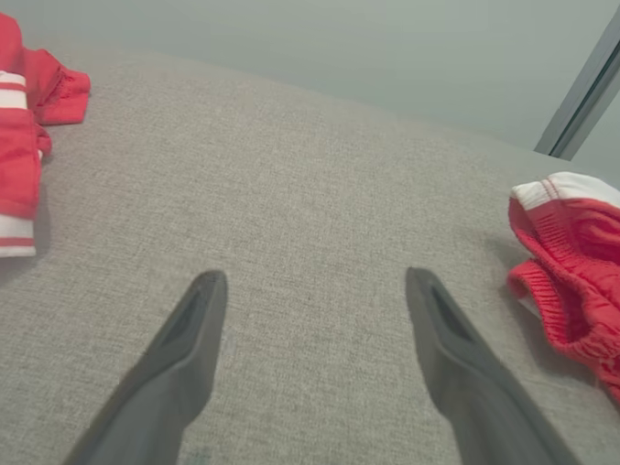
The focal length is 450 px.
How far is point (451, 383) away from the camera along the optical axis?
75 mm

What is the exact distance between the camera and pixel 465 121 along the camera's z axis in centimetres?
67.9

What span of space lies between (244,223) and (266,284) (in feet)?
0.14

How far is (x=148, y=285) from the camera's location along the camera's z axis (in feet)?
0.61

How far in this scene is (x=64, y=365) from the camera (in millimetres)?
156

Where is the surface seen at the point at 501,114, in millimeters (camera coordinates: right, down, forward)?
(288, -178, 672)

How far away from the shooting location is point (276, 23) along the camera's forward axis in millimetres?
621

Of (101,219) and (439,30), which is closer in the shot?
(101,219)

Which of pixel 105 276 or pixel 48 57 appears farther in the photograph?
pixel 48 57

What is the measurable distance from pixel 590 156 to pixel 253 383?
73.3cm

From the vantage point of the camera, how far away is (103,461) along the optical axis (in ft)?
0.20

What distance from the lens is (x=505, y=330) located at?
206 millimetres

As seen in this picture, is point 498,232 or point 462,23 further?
point 462,23

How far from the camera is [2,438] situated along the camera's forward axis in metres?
0.14

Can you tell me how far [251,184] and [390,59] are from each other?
46.3cm

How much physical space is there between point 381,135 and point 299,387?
23.8 centimetres

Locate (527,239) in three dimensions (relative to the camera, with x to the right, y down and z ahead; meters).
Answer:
(0.112, 0.003, 0.228)

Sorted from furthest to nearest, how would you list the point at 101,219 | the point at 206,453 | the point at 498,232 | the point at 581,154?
the point at 581,154 → the point at 498,232 → the point at 101,219 → the point at 206,453

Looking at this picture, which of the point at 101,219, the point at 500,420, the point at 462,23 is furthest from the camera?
the point at 462,23

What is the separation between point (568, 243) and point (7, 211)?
25.3 centimetres

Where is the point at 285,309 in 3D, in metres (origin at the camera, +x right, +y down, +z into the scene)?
(-0.010, 0.033, 0.191)

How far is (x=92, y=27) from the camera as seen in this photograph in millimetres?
643
